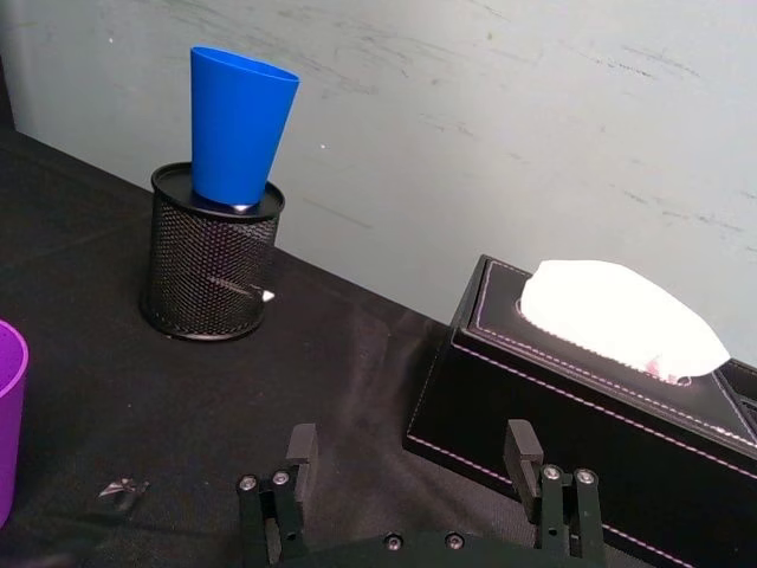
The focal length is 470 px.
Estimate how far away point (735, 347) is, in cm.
60.5
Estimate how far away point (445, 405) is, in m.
0.265
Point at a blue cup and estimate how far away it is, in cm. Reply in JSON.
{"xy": [243, 95], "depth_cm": 25.2}
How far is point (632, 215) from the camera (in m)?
0.586
